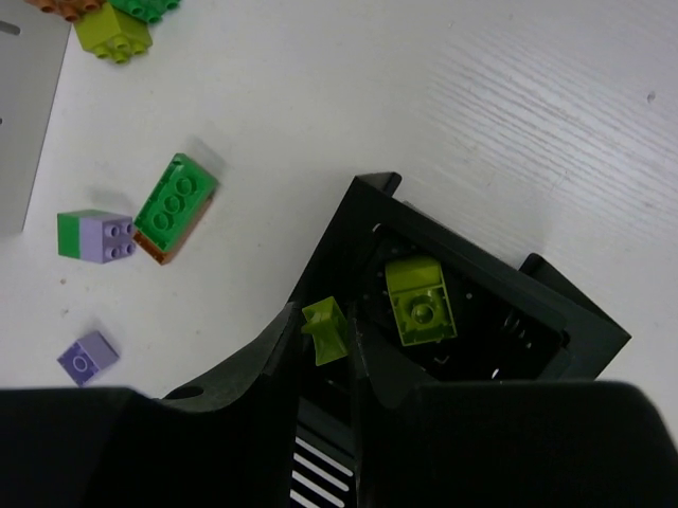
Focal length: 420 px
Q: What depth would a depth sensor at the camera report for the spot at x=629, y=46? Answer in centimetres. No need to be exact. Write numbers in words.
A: twenty-two centimetres
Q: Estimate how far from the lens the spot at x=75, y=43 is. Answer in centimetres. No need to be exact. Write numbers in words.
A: thirty centimetres
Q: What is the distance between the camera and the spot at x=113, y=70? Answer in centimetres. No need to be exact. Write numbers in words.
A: thirty centimetres
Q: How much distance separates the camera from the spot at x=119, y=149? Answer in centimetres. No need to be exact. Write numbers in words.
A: thirty-one centimetres
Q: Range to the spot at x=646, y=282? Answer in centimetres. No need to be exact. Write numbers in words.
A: twenty-five centimetres
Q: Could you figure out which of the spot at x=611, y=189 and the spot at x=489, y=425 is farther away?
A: the spot at x=611, y=189
